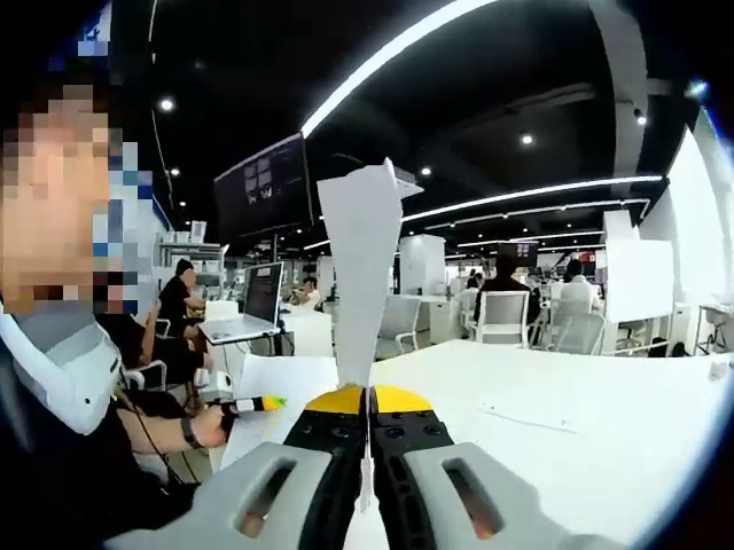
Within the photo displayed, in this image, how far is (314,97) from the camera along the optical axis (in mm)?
1939

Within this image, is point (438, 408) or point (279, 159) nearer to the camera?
point (438, 408)

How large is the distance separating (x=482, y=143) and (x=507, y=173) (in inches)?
37.15

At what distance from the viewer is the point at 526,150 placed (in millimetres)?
2401

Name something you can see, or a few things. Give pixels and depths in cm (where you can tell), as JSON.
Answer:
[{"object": "laptop", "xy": [255, 309], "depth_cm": 93.8}, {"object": "sheet", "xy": [361, 269]}, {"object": "white table", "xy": [596, 395]}]

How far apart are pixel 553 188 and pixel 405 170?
98.99 inches

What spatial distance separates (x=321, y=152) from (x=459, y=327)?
3.341 m

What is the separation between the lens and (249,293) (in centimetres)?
101.7

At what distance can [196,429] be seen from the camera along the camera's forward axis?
0.294 metres

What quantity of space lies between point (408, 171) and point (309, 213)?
3.127 m

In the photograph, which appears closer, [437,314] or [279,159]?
[279,159]

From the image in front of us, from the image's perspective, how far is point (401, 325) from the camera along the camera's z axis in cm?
258.7

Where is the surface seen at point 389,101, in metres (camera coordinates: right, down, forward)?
(0.225, -1.823, 1.991)

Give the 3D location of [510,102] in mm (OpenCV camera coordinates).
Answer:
(1478, -1814, 1654)

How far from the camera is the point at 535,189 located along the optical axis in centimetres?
313.4

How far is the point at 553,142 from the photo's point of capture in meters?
2.037

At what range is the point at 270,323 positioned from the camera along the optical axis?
828mm

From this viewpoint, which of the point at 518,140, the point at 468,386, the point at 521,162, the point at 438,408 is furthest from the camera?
the point at 521,162
